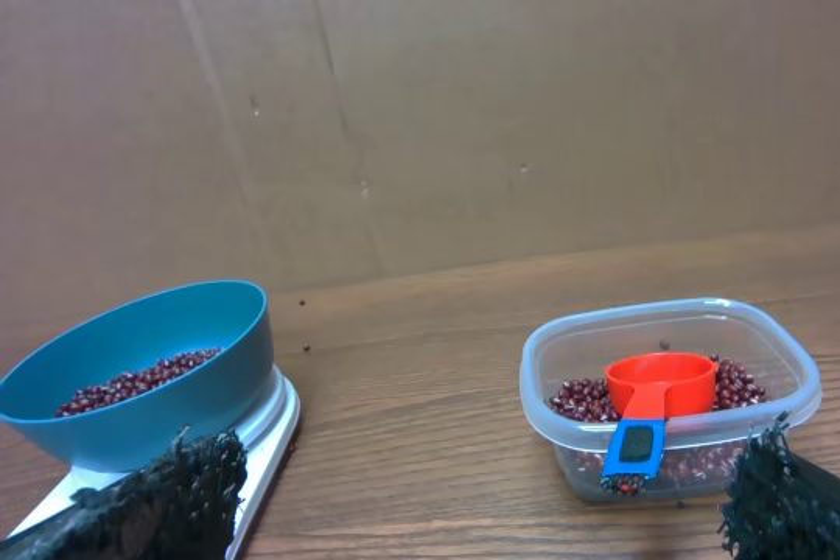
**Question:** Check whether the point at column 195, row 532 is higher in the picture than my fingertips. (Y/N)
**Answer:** N.

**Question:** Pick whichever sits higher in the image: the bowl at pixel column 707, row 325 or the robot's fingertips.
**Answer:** The bowl at pixel column 707, row 325.

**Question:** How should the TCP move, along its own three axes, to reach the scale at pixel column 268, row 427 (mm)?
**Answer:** left 163, down 175, forward 210

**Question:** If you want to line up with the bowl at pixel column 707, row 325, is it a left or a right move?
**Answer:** right

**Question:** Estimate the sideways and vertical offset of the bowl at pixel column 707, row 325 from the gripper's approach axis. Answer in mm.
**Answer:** right 141, down 98

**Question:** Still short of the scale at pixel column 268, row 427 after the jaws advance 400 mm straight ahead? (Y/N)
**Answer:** N.

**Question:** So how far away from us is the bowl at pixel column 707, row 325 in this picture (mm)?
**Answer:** 337

